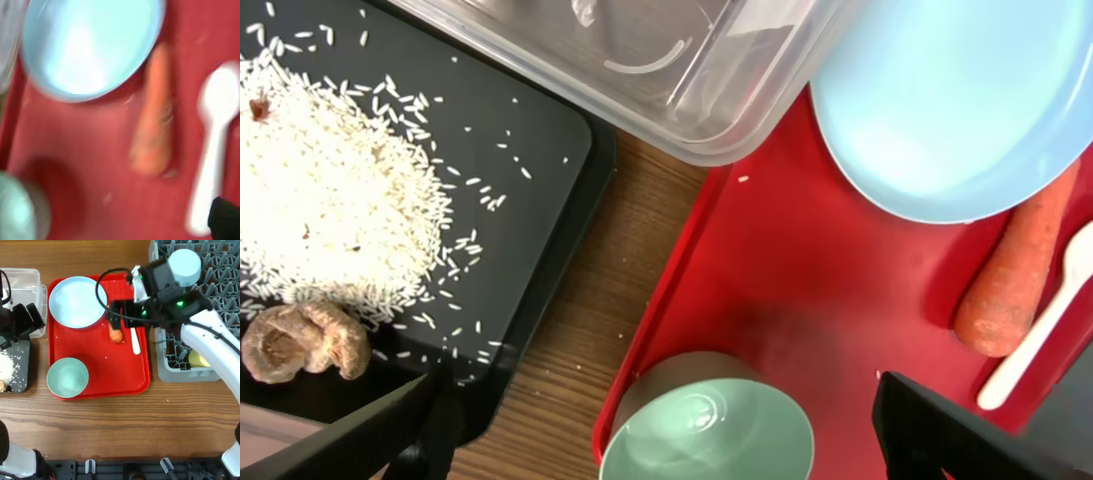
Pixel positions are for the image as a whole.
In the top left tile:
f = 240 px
| left or right from the fingertips to the carrot located at <152, 128> | Right. |
| forward TCP travel left to the carrot located at <152, 128> | 0.14 meters. |
